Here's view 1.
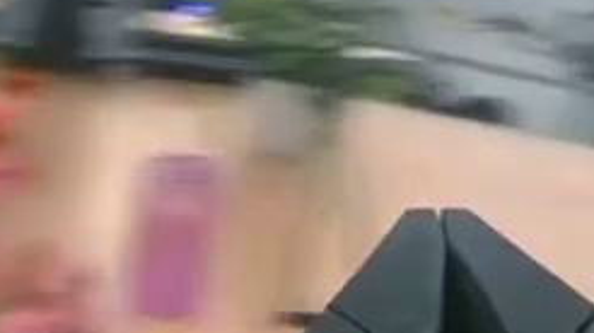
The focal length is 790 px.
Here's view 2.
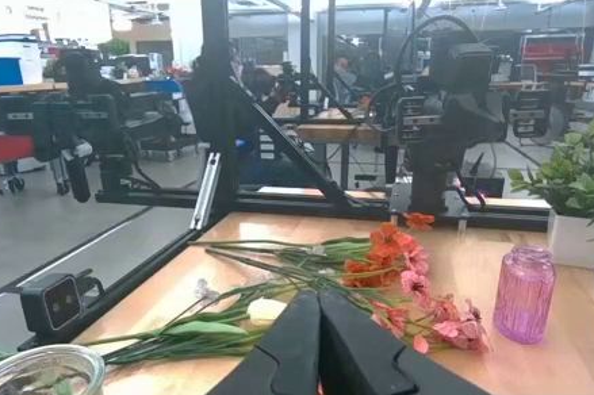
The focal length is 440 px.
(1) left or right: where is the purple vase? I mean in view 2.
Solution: right
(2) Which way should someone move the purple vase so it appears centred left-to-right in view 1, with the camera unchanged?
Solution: right
